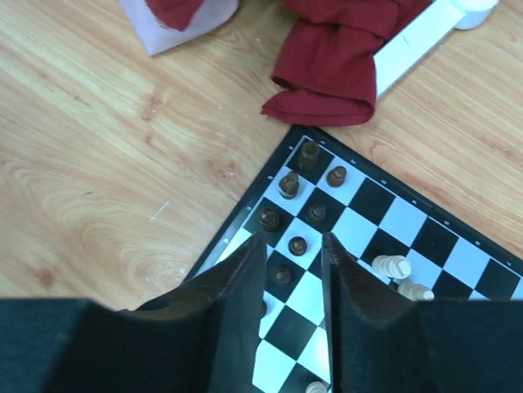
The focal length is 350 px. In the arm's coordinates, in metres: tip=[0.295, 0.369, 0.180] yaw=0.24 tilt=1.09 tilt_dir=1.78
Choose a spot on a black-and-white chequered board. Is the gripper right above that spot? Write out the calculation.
Black-and-white chequered board: pixel (383, 220)
Where the gripper would land: (288, 257)
Error right in the picture: about 0.080 m
Error up in the picture: about 0.031 m
Picture right, in the arm's axes = (cos(yaw), sin(yaw)) = (cos(0.24), sin(0.24)) = (0.971, 0.238)
Picture up, in the arm's axes = (-sin(yaw), cos(yaw)) = (-0.238, 0.971)
Move = error right * picture right + error up * picture up = 0.080 * (0.971, 0.238) + 0.031 * (-0.238, 0.971) = (0.070, 0.049) m
New position = tip + move = (0.295, 0.369) + (0.070, 0.049) = (0.365, 0.418) m
Distance to move = sqrt(0.070^2 + 0.049^2) = 0.085 m
Lined up (within 0.02 m)? 0.085 >= 0.02, so no
